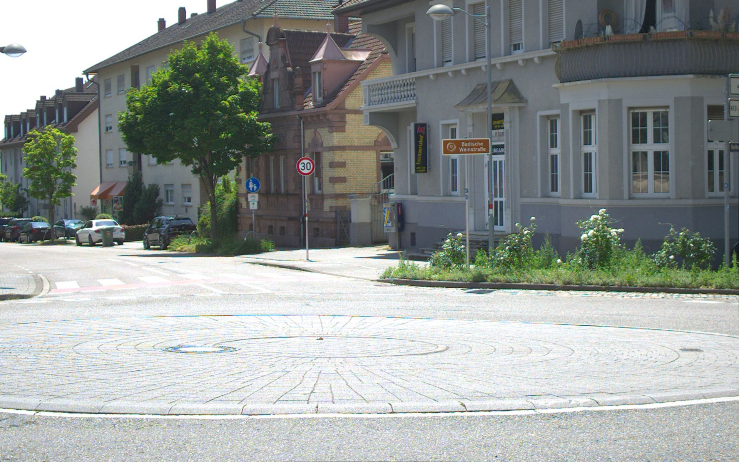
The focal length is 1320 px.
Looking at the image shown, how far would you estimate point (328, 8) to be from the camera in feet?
243

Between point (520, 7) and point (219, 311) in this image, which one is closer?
point (219, 311)

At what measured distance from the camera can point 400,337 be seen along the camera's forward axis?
14961 millimetres

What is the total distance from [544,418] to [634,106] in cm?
2403

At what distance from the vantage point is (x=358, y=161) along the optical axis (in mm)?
52496

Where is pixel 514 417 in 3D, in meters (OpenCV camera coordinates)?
(0.96, 1.24, 8.63)

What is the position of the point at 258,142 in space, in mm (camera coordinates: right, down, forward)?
(-4582, -3544, 55894)

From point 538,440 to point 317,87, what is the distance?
4901cm

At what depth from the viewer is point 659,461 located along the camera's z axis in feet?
24.4

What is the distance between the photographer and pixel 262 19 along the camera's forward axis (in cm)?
7413

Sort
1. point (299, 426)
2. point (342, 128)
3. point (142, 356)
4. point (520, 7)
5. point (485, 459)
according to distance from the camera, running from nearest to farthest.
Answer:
1. point (485, 459)
2. point (299, 426)
3. point (142, 356)
4. point (520, 7)
5. point (342, 128)

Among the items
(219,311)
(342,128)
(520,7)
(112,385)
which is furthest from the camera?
(342,128)

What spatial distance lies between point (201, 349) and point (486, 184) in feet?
85.8

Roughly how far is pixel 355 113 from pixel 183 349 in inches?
1555

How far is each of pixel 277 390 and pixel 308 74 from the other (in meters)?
45.7

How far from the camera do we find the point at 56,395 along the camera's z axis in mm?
9577

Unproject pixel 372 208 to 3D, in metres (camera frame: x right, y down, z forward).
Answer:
(0.21, -0.66, 49.46)

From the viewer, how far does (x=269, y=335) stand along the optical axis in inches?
592

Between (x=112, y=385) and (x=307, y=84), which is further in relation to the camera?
(x=307, y=84)

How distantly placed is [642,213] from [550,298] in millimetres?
10063

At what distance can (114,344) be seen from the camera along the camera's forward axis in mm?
13860

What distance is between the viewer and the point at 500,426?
8.37 m

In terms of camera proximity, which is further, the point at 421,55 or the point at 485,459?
the point at 421,55
